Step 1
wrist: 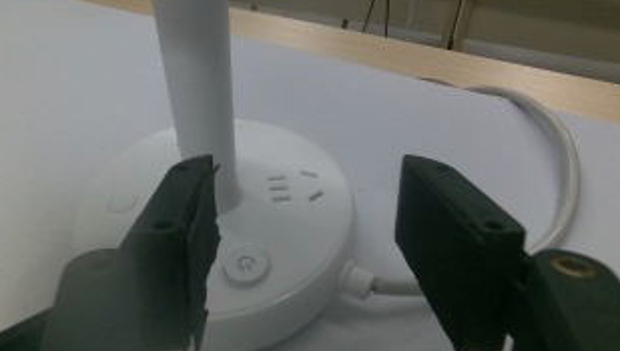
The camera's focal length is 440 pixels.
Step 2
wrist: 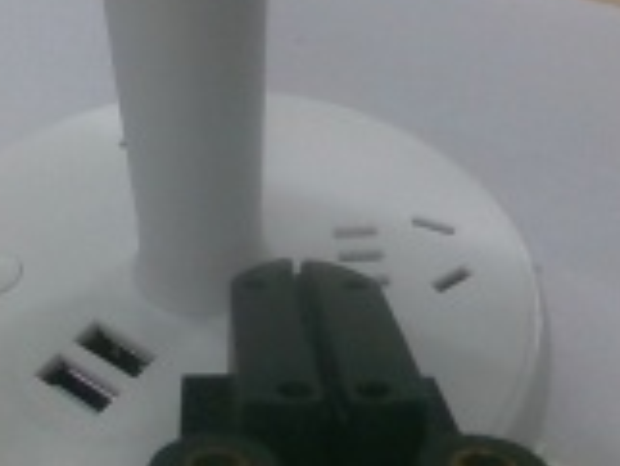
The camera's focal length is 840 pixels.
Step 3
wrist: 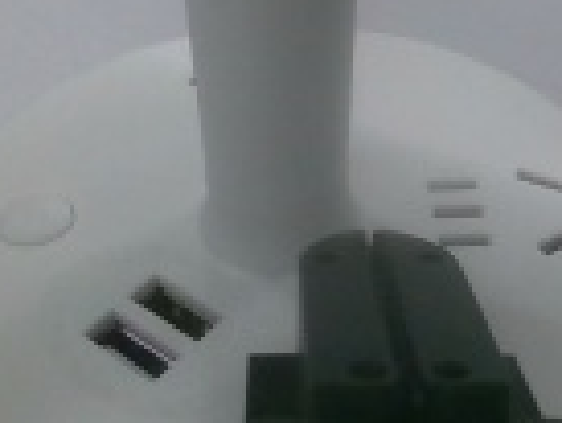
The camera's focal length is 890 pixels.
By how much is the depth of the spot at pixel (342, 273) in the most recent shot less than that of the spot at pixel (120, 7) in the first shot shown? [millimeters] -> 344 mm
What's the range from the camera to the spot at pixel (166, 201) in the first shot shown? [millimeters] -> about 79 mm
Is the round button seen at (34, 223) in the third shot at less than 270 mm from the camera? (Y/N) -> Y
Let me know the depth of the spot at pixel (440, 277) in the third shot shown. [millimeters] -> about 95 mm
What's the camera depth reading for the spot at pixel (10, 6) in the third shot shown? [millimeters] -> about 246 mm
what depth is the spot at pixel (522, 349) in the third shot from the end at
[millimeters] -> about 71 mm
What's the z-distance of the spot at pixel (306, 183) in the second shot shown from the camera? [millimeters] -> about 162 mm
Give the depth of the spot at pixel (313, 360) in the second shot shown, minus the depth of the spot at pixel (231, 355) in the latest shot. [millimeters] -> -32 mm
